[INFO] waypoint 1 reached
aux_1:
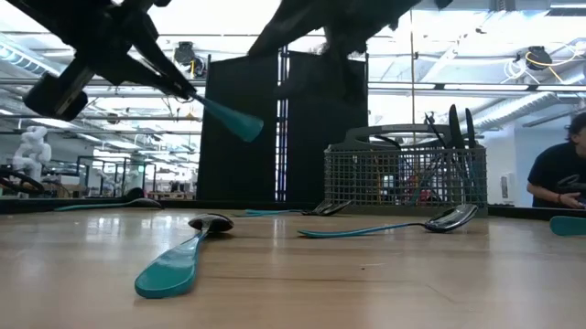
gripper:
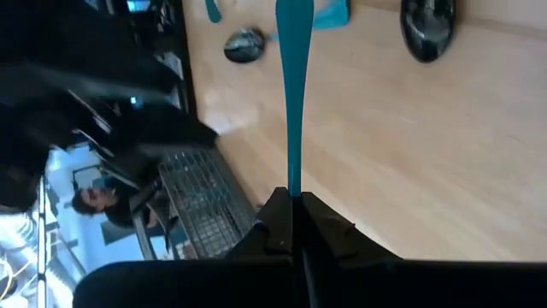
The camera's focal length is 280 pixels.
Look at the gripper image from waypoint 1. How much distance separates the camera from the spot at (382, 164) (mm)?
232 millimeters.

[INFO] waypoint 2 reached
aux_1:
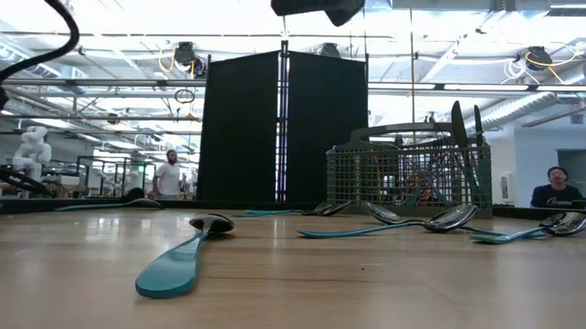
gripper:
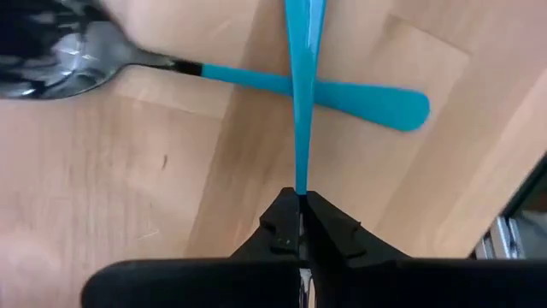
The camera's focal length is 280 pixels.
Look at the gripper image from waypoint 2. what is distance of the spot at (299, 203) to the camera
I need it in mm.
94 millimeters.

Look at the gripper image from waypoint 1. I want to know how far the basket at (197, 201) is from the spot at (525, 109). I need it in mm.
473 millimeters.

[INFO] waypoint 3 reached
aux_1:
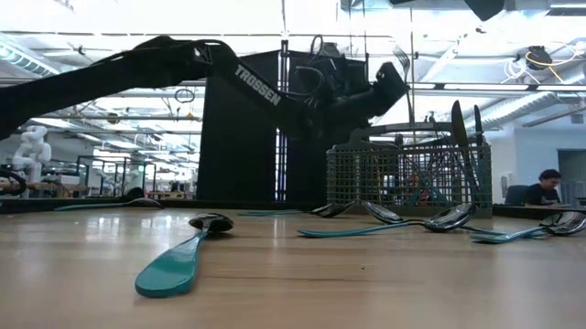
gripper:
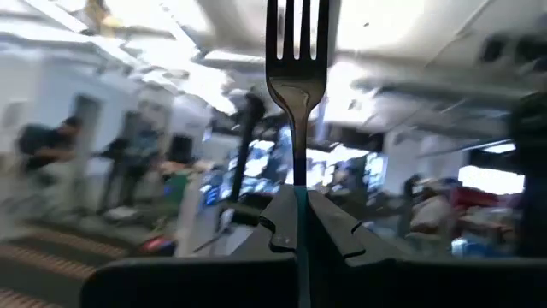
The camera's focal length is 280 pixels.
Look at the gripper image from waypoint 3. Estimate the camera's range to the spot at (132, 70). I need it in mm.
4563 millimeters.

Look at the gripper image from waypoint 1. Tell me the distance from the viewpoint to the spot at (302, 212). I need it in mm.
88 millimeters.

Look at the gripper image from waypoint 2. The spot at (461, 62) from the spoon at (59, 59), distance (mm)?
144 millimeters.

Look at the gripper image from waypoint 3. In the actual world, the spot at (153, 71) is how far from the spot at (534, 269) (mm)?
5220 millimeters.

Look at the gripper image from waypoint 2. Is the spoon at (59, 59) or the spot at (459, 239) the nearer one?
The spoon at (59, 59).

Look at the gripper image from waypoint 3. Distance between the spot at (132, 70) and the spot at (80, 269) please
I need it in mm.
3412 millimeters.

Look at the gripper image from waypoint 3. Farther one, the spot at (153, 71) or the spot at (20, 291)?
The spot at (153, 71).

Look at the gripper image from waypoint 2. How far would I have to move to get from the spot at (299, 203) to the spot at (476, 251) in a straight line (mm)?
154 millimeters.

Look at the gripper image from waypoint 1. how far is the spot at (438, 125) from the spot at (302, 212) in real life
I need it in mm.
141 millimeters.

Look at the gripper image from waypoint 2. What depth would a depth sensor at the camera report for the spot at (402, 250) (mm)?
158 millimeters.

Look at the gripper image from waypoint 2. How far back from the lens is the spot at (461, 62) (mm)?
116 millimeters.

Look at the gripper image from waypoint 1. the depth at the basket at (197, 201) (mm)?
513 millimeters.

